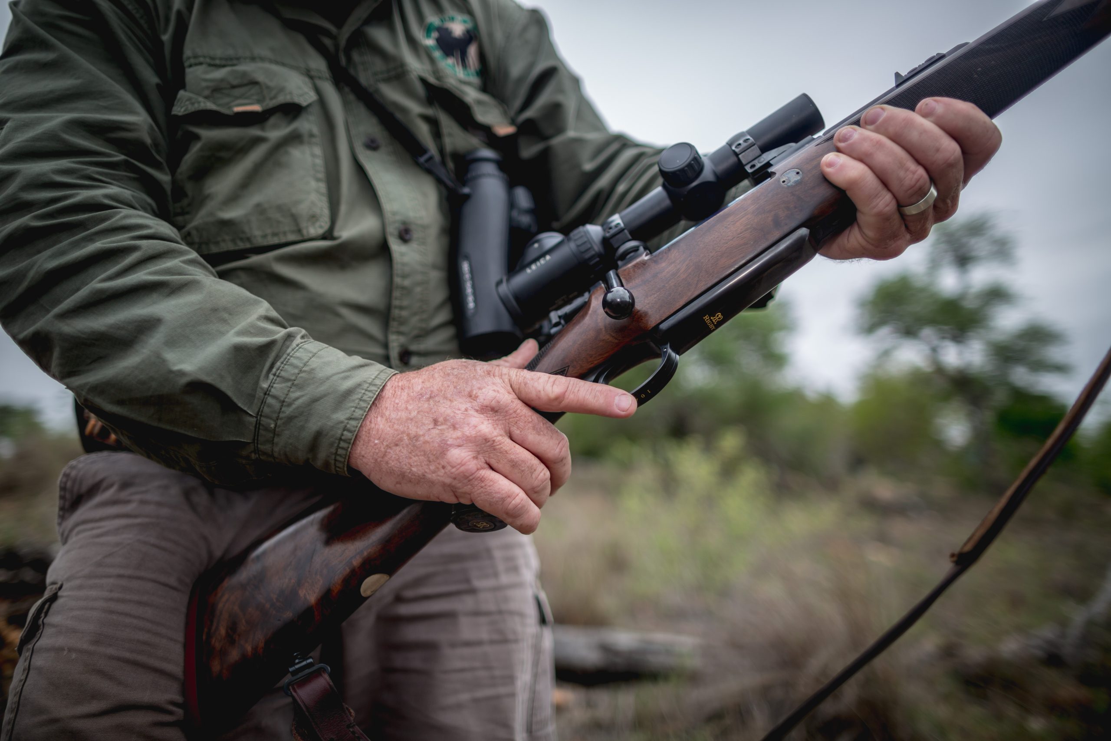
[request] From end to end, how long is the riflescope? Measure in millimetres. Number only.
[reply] 322
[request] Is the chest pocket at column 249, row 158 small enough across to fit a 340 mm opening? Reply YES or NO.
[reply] YES.
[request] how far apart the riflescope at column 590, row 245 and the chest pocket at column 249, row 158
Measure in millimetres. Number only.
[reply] 263
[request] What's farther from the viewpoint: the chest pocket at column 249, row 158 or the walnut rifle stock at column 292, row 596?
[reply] chest pocket
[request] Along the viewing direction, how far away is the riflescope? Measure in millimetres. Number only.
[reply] 454
